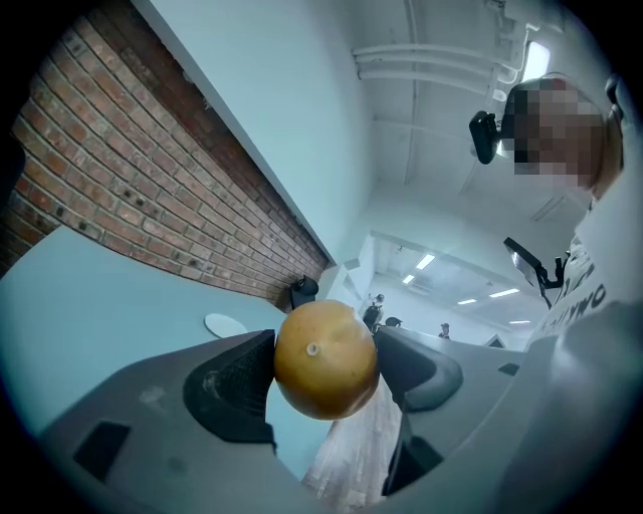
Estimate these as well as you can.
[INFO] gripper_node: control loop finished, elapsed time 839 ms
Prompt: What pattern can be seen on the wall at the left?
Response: It has rows of reddish-brown bricks separated by mortar lines.

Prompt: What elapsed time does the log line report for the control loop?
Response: The log line reports an elapsed time of 839 ms.

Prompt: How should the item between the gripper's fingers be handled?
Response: Grip it gently but securely so it doesn't roll away

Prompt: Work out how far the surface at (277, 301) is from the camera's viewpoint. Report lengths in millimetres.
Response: 1341

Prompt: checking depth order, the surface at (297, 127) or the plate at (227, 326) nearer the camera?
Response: plate at (227, 326)

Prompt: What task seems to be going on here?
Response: Picking up and holding a round object

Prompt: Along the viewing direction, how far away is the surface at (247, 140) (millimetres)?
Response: 521

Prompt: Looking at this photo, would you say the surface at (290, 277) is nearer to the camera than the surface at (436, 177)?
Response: Yes.

